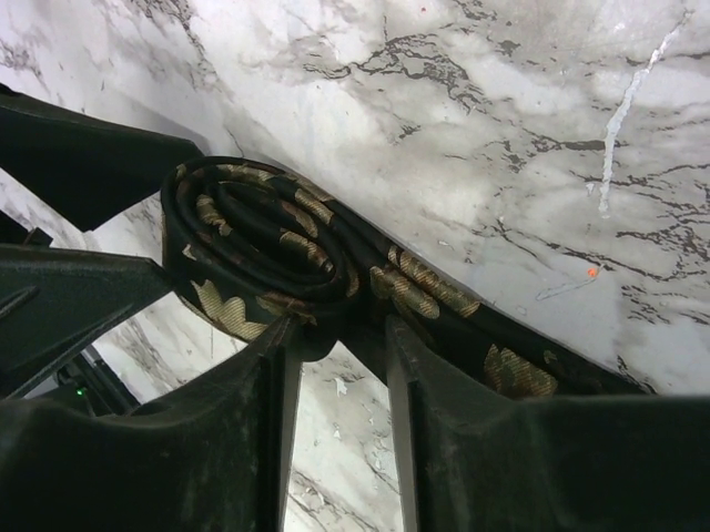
The actual distance between point (597, 208) and point (642, 55) is close to 3.5 centimetres.
Seen from the camera, point (580, 59) lies at a depth of 10.1 centimetres.
Point (597, 208) sits 10.8 centimetres from the camera.
The distance between the camera and point (413, 225) comes out to 14.3 centimetres.
Comparing point (642, 55) and point (499, 133), the smaller distance from the camera belongs to point (642, 55).
